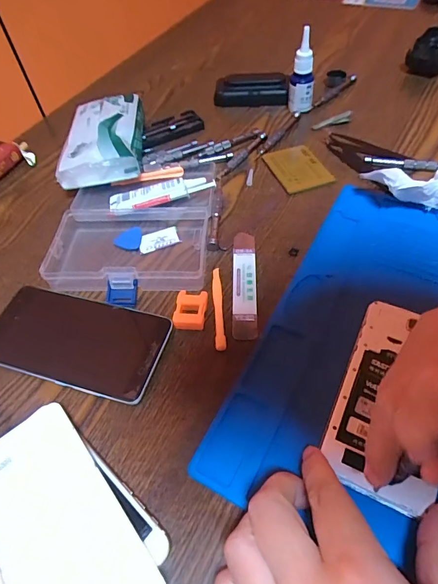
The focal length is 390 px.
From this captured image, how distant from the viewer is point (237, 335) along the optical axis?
315mm

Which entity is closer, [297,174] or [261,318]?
[261,318]

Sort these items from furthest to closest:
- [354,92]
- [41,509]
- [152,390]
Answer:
[354,92] > [152,390] > [41,509]

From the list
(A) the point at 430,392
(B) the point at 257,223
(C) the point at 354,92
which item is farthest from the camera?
(C) the point at 354,92

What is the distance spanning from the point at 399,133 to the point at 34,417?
485mm

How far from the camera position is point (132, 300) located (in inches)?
13.37

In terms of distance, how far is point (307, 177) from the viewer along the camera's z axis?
42.4 cm

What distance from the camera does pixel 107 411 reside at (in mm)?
284

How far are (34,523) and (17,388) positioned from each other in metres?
0.104

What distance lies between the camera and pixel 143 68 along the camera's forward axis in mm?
603

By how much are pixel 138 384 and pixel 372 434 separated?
0.167 m

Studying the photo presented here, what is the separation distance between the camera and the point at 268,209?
0.406m

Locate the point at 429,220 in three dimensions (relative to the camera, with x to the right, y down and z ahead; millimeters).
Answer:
(204, -69, 375)

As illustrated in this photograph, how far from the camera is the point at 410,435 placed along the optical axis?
6.23 inches

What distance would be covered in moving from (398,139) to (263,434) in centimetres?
38.3

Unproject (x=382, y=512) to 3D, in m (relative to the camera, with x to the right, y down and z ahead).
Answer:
(0.098, 0.132, 0.232)

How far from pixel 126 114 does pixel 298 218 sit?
0.261 m

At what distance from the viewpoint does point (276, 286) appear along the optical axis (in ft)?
1.131

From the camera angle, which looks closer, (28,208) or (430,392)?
(430,392)

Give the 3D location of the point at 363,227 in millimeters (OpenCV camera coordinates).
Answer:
(139, -63, 374)

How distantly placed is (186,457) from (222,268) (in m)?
0.168

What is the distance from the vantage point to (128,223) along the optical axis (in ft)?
1.331

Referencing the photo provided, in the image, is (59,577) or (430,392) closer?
(430,392)
